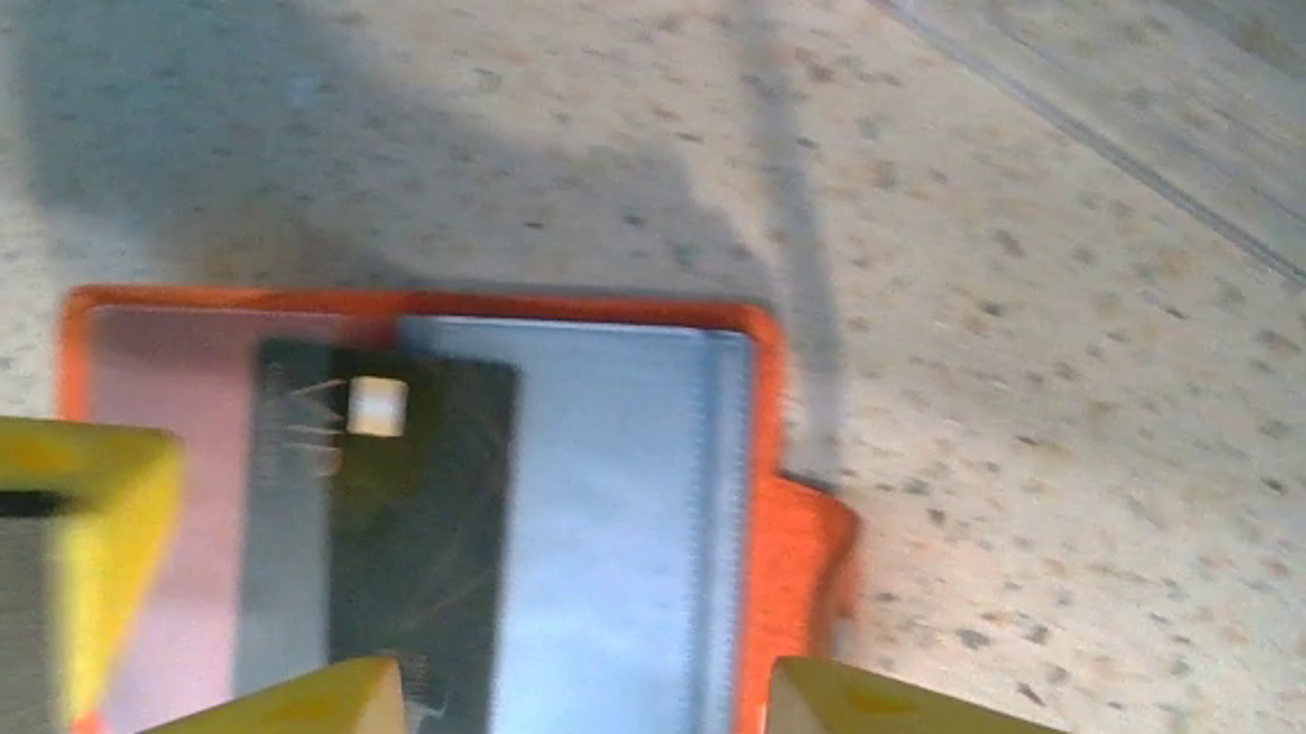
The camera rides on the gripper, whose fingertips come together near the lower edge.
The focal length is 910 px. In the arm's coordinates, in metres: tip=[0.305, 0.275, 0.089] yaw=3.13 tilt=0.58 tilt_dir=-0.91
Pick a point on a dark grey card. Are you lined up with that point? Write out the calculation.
Dark grey card: at (381, 534)
Going straight down, the gripper lands at: (731, 561)
Error right in the picture ≈ -0.067 m
Error up in the picture ≈ 0.002 m
Picture right, in the arm's axes = (cos(yaw), sin(yaw)) = (cos(3.13), sin(3.13)) = (-1.000, 0.012)
Picture up, in the arm's axes = (-sin(yaw), cos(yaw)) = (-0.012, -1.000)
Move = error right * picture right + error up * picture up = -0.067 * (-1.000, 0.012) + 0.002 * (-0.012, -1.000) = (0.067, -0.003) m
Target = tip + move = (0.305, 0.275) + (0.067, -0.003) = (0.372, 0.272) m
Distance to move = sqrt(0.067^2 + (-0.003)^2) = 0.067 m
Lined up (within 0.02 m)? 0.067 >= 0.02, so no
